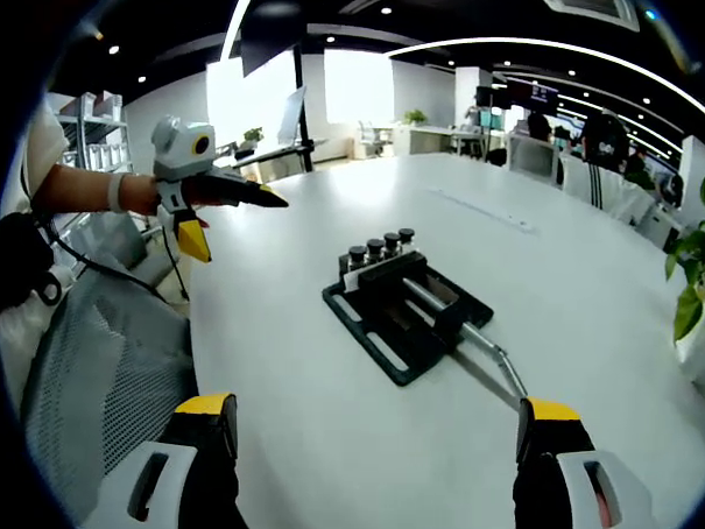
Query: I want to know how far the spot at pixel column 376, row 126 is from the camera. (Unit: feet) Answer in JSON.
Result: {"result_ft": 13.8}
Query: Distance of the spot at pixel column 328, row 104 relative to the spot at pixel column 246, row 413, in feet? Answer in JSON.
Result: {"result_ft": 16.6}
Query: Who's closer to the camera, the spot at pixel column 343, row 445 or the spot at pixel column 246, row 413? Answer in JSON.
Result: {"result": "spot at pixel column 343, row 445"}
Query: What's the camera's distance to the spot at pixel column 328, row 104, in feet? Answer in JSON.
Result: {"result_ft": 13.3}
Query: What's the camera's distance to the spot at pixel column 269, row 466, in feet? Answer in JSON.
Result: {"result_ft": 0.4}
Query: quick q: the spot at pixel column 389, row 71 under 6ft from the cam? Answer in JSON.
Result: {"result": false}
